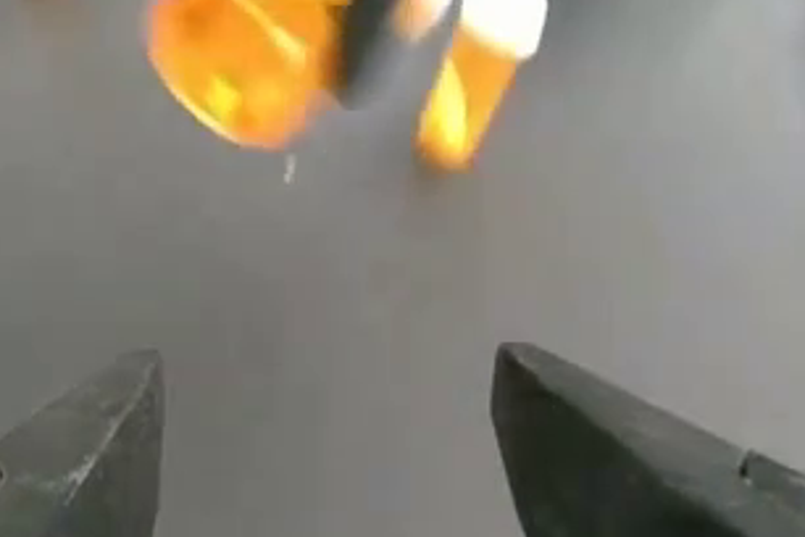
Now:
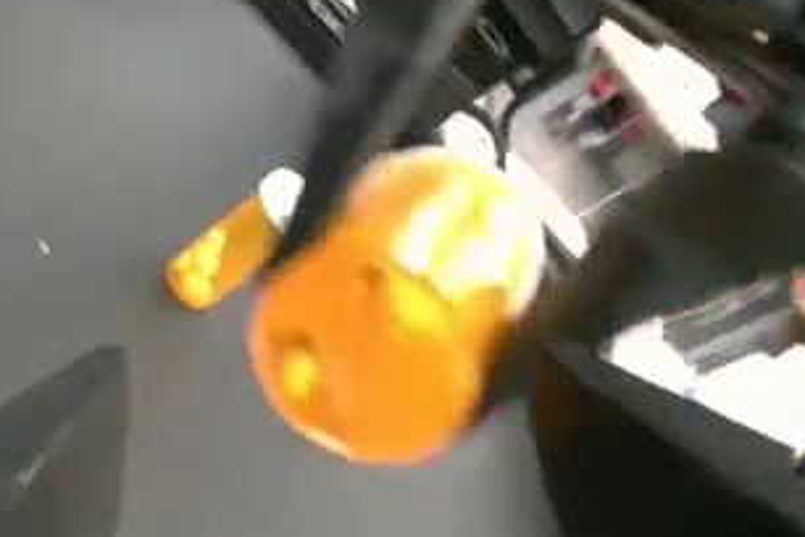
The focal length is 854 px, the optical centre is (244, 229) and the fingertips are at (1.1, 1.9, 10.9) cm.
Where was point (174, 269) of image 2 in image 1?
[422, 142]
